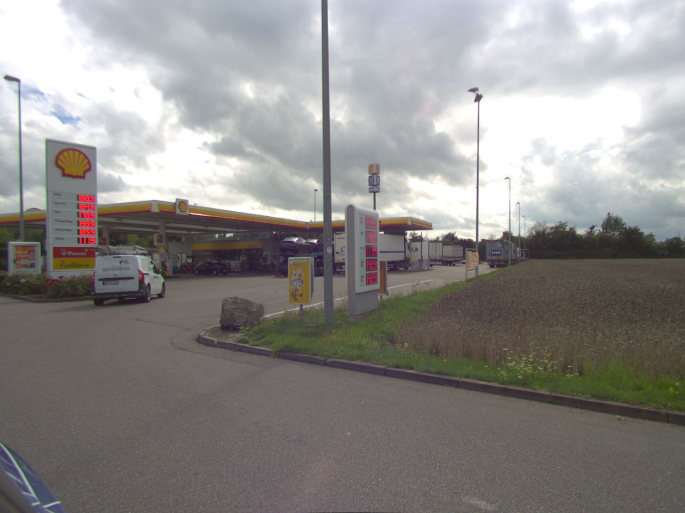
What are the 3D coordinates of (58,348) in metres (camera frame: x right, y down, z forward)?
(-5.05, 1.59, 7.77)

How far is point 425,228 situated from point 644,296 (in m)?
40.6

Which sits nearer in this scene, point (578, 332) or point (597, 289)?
point (578, 332)

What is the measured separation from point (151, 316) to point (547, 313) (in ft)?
34.2

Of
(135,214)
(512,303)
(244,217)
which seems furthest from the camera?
(244,217)

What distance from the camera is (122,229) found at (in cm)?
4821

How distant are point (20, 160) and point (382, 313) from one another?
26.6 m

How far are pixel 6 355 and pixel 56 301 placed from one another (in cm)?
1277

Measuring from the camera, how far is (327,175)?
8.64m

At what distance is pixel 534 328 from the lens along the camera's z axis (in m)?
7.08

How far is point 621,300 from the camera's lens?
9.30 m

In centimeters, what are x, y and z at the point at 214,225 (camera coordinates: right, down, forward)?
(-1253, -295, 4247)

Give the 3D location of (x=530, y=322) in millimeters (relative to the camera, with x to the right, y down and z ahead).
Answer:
(3478, 1194, 7790)

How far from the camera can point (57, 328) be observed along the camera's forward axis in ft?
33.6

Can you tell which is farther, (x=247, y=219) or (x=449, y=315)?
(x=247, y=219)

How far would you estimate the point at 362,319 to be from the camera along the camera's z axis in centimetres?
959

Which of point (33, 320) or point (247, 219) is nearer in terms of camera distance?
point (33, 320)

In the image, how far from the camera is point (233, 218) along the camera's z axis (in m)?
38.7

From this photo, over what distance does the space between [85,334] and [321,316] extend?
5.06 metres

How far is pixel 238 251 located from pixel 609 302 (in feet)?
161

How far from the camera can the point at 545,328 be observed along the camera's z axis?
7232mm

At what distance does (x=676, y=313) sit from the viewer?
7.48m

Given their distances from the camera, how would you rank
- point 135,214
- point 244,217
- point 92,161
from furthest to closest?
point 244,217 → point 135,214 → point 92,161
